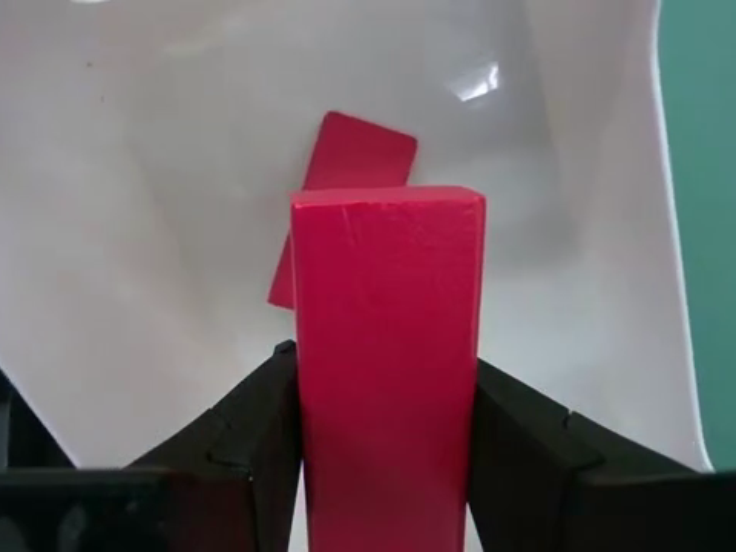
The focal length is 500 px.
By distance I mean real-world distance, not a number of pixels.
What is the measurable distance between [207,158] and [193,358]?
2.50 inches

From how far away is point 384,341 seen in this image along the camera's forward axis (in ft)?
0.260

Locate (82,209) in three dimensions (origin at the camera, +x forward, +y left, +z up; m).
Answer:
(0.120, 0.072, 0.017)

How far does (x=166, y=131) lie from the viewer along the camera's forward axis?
6.00 inches

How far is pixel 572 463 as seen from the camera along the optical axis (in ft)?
0.201

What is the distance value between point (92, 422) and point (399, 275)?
0.282 ft

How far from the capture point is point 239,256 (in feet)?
0.546

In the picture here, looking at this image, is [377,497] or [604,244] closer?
[377,497]

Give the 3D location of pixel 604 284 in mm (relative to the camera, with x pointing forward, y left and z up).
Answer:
(177, -81, -3)

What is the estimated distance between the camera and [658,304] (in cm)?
18.0

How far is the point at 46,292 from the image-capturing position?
107mm

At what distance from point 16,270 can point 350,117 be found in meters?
0.098

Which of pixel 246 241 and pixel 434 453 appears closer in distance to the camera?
pixel 434 453

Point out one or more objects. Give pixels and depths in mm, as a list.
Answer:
- held red bar [388,338]: 79 mm

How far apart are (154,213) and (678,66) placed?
0.522ft

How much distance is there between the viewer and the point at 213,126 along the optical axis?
0.153m

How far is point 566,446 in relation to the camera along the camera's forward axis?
0.213ft

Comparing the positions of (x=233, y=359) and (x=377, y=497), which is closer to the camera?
(x=377, y=497)
